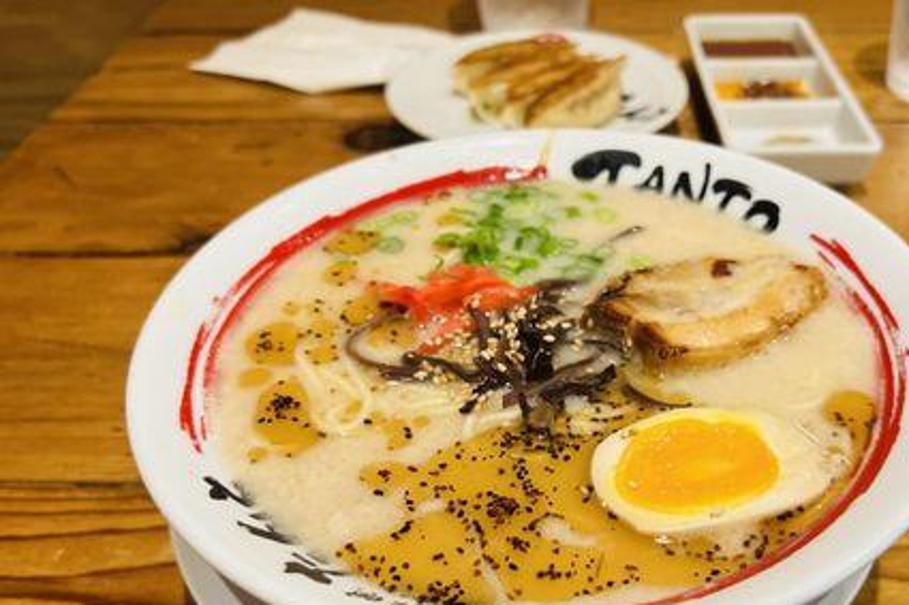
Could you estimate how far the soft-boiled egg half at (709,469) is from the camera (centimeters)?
35.0 cm
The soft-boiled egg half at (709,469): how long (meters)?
0.065 m
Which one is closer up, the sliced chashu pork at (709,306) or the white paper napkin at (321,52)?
The sliced chashu pork
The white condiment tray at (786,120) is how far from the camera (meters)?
0.570 m
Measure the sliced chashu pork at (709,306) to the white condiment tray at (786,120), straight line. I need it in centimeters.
20.2 cm
